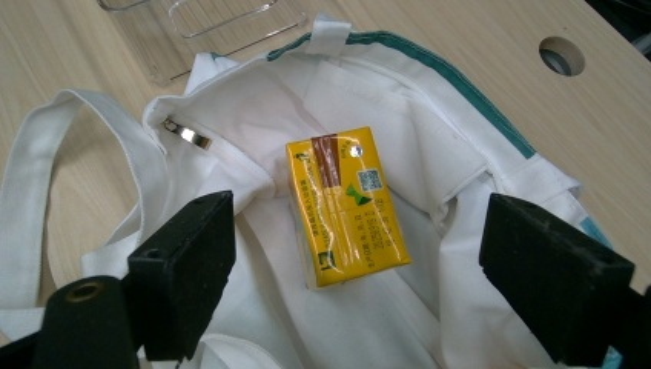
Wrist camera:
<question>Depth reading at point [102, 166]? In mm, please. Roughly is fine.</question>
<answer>about 245 mm</answer>
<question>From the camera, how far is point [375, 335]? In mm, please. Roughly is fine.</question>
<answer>about 225 mm</answer>
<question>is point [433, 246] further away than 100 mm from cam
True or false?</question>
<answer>true</answer>
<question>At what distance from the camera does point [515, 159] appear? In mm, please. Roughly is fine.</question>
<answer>about 207 mm</answer>
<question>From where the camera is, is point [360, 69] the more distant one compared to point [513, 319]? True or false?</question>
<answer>true</answer>
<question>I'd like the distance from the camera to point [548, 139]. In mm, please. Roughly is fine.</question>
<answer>about 303 mm</answer>
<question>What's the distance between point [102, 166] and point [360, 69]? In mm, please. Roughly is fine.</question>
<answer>about 202 mm</answer>
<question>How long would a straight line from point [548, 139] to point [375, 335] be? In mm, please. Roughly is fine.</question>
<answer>about 236 mm</answer>
